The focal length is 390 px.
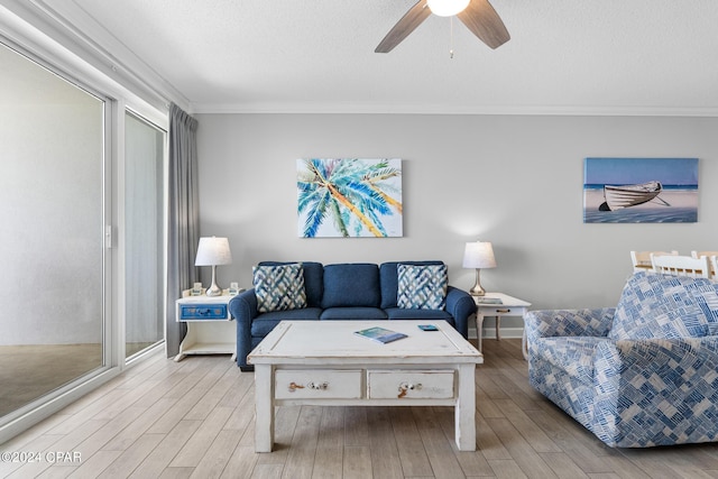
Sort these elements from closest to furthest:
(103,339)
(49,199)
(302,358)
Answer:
(302,358) < (49,199) < (103,339)

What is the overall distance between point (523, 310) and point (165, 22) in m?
3.57

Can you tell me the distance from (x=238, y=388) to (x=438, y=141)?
3.14 metres

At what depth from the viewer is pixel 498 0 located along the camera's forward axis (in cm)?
241

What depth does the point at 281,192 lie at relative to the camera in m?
4.27

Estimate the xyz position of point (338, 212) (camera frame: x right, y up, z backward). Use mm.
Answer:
(-224, 290, -4227)

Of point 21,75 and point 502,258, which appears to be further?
point 502,258

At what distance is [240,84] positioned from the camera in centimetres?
371

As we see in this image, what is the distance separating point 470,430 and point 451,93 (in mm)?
3144

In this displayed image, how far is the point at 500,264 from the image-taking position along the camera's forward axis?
14.2ft

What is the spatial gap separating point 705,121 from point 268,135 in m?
4.87

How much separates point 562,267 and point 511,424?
2582 millimetres

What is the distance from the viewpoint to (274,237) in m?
4.28

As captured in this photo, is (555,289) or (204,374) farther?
(555,289)

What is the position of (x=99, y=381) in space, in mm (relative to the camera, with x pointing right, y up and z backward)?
(-1935, -1062, -2920)

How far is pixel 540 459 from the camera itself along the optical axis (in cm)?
194

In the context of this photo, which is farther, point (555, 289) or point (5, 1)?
point (555, 289)

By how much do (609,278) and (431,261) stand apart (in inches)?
82.1

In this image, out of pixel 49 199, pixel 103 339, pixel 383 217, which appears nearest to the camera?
pixel 49 199

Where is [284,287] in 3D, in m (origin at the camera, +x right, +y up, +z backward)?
(-0.69, -0.45, -3.63)

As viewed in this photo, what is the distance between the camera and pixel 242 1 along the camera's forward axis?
2426 millimetres

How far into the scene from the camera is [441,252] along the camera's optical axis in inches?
169

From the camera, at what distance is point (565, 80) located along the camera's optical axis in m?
3.60
